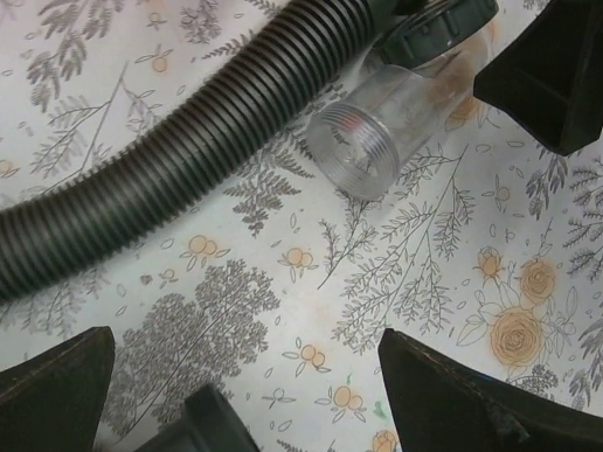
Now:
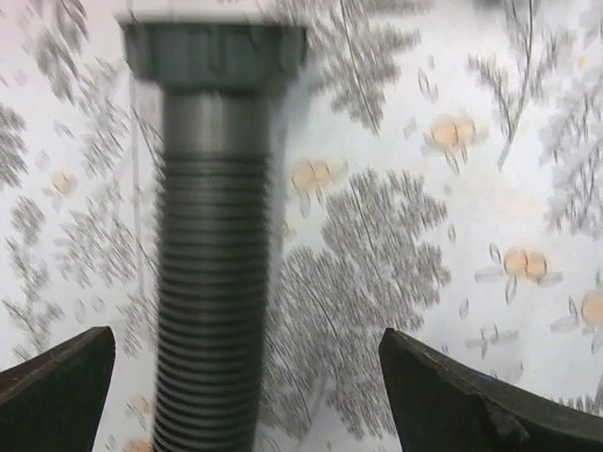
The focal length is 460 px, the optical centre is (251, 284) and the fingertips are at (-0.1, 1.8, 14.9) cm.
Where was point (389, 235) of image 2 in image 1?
[239, 306]
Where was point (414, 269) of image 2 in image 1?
[247, 335]
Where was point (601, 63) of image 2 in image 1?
[385, 255]
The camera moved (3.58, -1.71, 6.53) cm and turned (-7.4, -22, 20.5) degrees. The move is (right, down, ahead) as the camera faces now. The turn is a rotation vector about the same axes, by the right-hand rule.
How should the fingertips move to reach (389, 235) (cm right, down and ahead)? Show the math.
In image 1: (239, 306)
Lens distortion: small
Corrected for the turn = (239, 306) rotated by (7.4, 22, -20.5) degrees = (418, 216)
Parallax in x = 418 - 389 = 29 px
Pixels from centre = 418 - 251 = 167 px
Depth = (focal length · move right - pixels from centre · move ahead) / parallax = (460 · 3.58 - 167 · 6.53) / 29 = (1646.8 - 1090.51) / 29 = 556.29 / 29 = 19.2 cm
Right of the camera = (x - centre x) · depth / focal length = (389 - 251) · 19.2 / 460 = 5.8 cm
Down from the camera = (y - centre y) · depth / focal length = (235 - 284) · 19.2 / 460 = -2.0 cm
From the fingertips = (right, down, depth) - fingertips = (5.8, -2.0, 19.2) - (-0.1, 1.8, 14.9) = (5.9, -3.8, 4.3) cm
Between the fingers? no
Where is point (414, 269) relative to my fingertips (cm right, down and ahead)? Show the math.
In image 1: (247, 335)
Lens distortion: small
Corrected for the turn = (247, 335) rotated by (7.4, 22, -20.5) degrees = (437, 242)
Parallax in y = 242 - 269 = -27 px
Pixels from centre = 242 - 284 = -42 px
Depth = (focal length · move down - pixels from centre · move ahead) / parallax = (460 · (-1.71) - (-42) · 6.53) / (-27) = (-786.6 - (-274.26)) / (-27) = -512.34 / (-27) = 19.0 cm
Right of the camera = (x - centre x) · depth / focal length = (414 - 251) · 19.0 / 460 = 6.7 cm
Down from the camera = (y - centre y) · depth / focal length = (269 - 284) · 19.0 / 460 = -0.6 cm
From the fingertips = (right, down, depth) - fingertips = (6.7, -0.6, 19.0) - (-0.1, 1.8, 14.9) = (6.8, -2.4, 4.1) cm
Between the fingers? no
